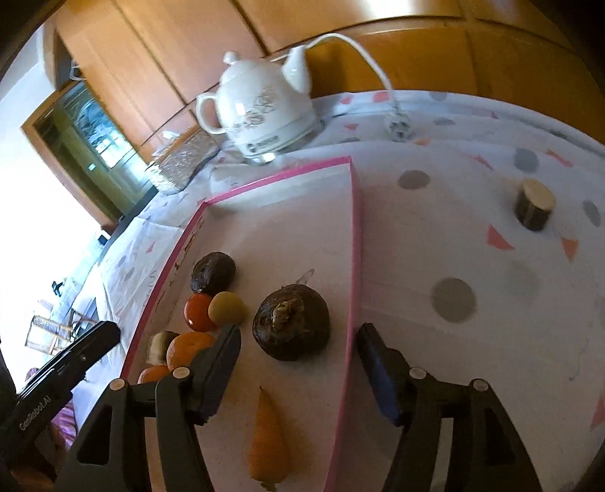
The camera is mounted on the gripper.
Stitching this image onto the left end of a panorama, would the silver tissue box located at (181, 162) sit nearer the stitch line than the far edge?
A) yes
B) no
-> B) no
After turning this image 90 degrees to the right, is the silver tissue box located at (181, 162) in the bottom or top half?
A) top
B) bottom
-> A) top
Would the dark flat round fruit located at (213, 273) need a longer hook than the white floral kettle located at (264, 110) to pull it in to the camera?
A) yes
B) no
-> B) no
